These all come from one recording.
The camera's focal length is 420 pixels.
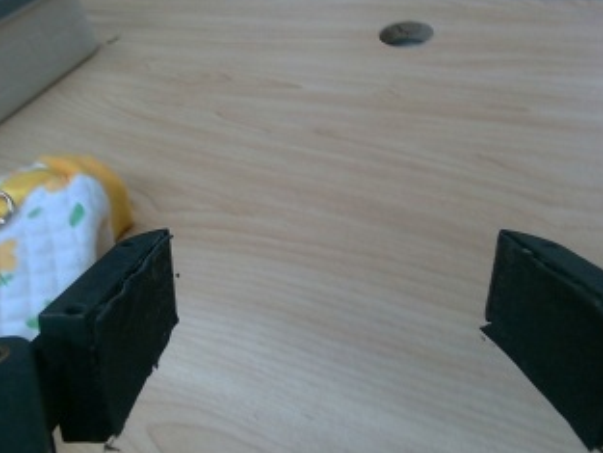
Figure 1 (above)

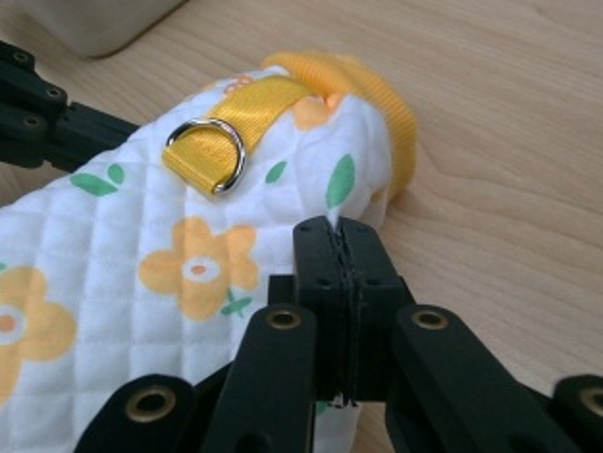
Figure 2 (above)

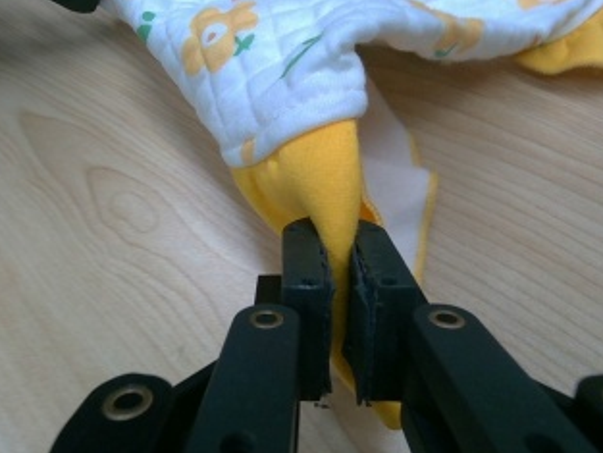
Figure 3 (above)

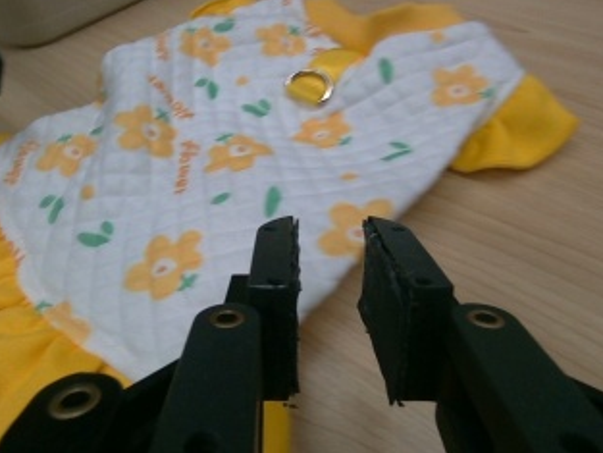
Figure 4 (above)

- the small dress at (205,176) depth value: 18.2 centimetres
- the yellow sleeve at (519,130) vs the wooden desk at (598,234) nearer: the wooden desk
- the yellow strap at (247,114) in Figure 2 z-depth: 12.4 centimetres
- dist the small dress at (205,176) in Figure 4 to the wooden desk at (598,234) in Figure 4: 16.2 centimetres
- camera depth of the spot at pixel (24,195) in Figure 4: 19.3 centimetres
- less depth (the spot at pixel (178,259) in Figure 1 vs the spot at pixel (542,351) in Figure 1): the spot at pixel (542,351) in Figure 1
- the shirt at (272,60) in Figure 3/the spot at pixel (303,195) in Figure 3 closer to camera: the spot at pixel (303,195) in Figure 3
